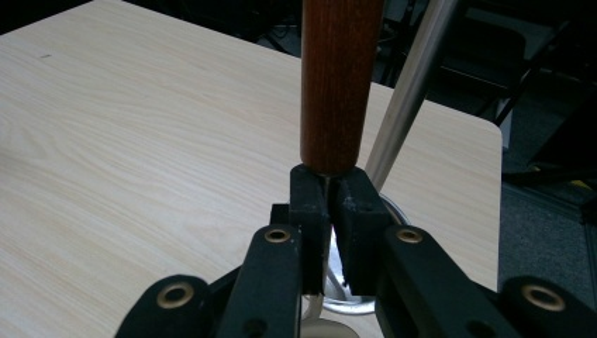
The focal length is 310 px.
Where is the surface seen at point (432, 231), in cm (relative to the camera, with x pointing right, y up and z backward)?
(14.8, -6.8, -33.2)

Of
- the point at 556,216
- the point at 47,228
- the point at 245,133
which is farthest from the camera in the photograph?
the point at 556,216

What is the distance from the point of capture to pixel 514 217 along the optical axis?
1134 millimetres

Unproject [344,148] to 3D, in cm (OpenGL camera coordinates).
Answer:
(1.4, 0.6, -8.9)

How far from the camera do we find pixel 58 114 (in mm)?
404

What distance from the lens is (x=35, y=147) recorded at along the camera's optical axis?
0.367m

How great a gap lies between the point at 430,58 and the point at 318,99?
0.333 ft

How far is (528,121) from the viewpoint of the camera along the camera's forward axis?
153.2 centimetres

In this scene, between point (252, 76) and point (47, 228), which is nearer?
point (47, 228)

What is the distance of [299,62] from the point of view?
53.1 cm

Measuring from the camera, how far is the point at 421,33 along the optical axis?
0.150 metres

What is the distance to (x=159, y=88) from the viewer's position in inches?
17.95

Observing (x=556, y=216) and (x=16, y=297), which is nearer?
(x=16, y=297)

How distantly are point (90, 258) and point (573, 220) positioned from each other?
151.0 centimetres

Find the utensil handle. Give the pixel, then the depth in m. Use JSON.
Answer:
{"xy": [340, 78], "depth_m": 0.077}

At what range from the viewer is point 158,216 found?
31.7 centimetres

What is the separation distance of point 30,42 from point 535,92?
7.121ft

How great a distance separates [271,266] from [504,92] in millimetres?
1156
